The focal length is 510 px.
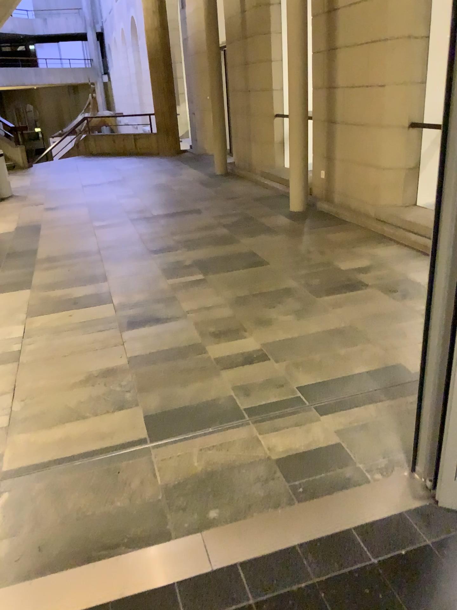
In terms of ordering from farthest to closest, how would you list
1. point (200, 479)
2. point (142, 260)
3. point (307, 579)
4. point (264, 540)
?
point (142, 260)
point (200, 479)
point (264, 540)
point (307, 579)

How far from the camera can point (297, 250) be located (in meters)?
4.58

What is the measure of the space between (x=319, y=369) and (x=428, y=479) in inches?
35.8

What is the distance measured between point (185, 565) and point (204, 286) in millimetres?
2466

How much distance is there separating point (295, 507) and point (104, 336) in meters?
1.81

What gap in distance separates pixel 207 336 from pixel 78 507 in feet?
4.65

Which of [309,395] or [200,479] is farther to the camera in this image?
[309,395]

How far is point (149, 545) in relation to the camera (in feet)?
5.54

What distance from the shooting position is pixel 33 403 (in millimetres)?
2547

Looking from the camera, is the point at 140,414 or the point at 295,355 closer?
the point at 140,414

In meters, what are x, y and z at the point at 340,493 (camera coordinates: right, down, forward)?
(0.41, 0.71, 1.84)

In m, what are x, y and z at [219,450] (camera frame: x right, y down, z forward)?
(-0.04, 0.63, 2.12)

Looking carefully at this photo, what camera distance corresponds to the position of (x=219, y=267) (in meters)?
4.28

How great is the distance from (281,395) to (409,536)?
930 mm

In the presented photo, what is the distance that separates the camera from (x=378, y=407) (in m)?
2.31

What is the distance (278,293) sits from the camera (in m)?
3.67

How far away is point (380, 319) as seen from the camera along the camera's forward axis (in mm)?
3121

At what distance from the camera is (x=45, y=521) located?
1811 millimetres

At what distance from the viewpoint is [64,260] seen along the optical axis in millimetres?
4758

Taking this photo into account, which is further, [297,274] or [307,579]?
[297,274]

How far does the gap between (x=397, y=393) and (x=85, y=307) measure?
2.25m

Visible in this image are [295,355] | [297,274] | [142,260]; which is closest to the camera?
[295,355]

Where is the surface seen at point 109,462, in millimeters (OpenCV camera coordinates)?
(-488, 677, 2094)
